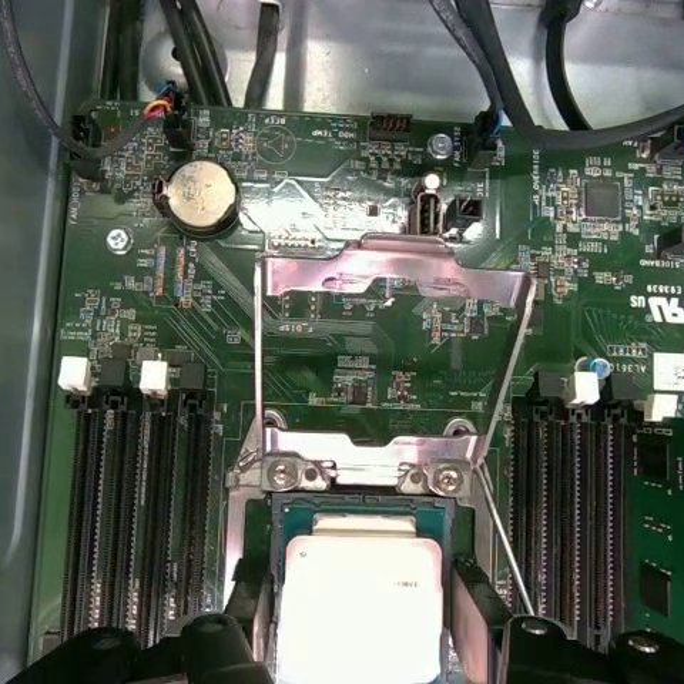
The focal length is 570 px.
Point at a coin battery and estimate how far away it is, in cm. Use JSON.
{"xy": [200, 193], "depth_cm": 16.2}
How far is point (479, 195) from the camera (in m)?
0.173
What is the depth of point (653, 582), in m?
0.148
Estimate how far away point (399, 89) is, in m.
0.190
